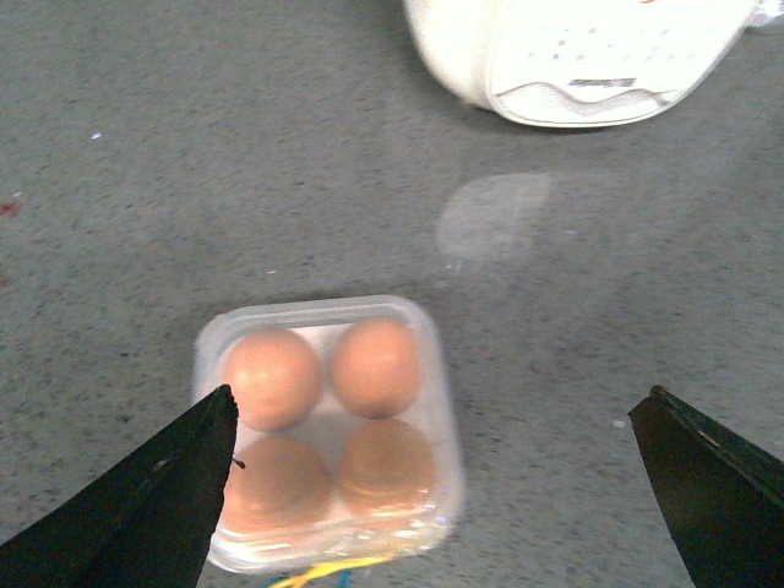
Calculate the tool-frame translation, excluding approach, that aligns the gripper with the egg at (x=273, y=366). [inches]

left by 2.2 in, then down by 1.9 in

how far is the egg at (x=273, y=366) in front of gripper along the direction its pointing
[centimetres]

7.7 cm

